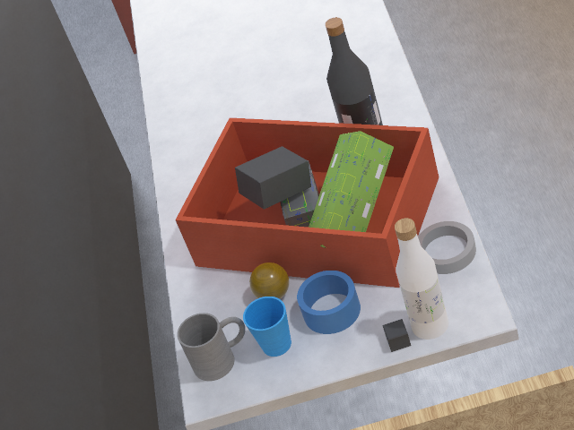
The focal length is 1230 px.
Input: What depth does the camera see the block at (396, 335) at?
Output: Approx. 1.92 meters
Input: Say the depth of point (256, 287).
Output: Approx. 2.04 meters
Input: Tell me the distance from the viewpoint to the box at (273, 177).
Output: Approx. 2.07 meters
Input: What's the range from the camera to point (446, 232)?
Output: Approx. 2.08 meters
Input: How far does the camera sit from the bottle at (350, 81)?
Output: Approx. 2.12 meters
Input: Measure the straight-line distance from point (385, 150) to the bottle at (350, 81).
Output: Approx. 0.15 meters
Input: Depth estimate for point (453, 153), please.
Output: Approx. 3.59 meters
